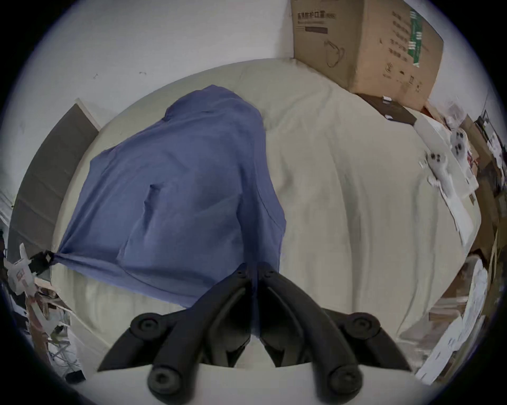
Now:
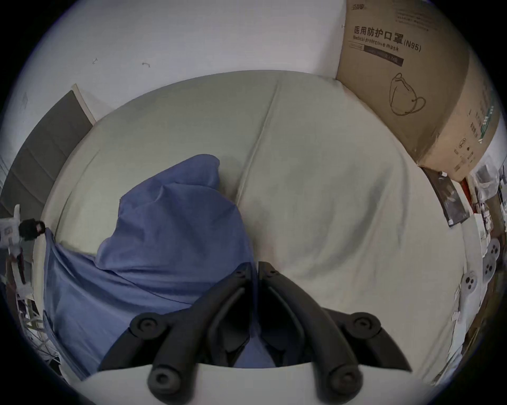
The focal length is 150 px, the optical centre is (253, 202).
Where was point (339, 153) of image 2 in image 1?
[277, 90]
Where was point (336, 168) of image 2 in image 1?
[273, 95]
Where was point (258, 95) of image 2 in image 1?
[231, 77]
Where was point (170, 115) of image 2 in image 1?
[177, 97]
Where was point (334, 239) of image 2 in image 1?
[270, 113]
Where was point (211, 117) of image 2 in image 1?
hidden
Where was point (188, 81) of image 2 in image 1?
[180, 80]
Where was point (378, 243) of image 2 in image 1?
[299, 113]
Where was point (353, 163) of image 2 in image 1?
[285, 92]
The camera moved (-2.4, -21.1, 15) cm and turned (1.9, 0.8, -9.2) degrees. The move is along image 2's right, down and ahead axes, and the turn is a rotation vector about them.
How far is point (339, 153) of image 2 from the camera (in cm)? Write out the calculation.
In image 1: (277, 90)
Lens distortion: too large to triangulate
Depth by eye ≈ 20.1 cm
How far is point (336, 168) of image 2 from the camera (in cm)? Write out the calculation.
In image 1: (273, 95)
Lens distortion: too large to triangulate
Depth by eye ≈ 18.6 cm
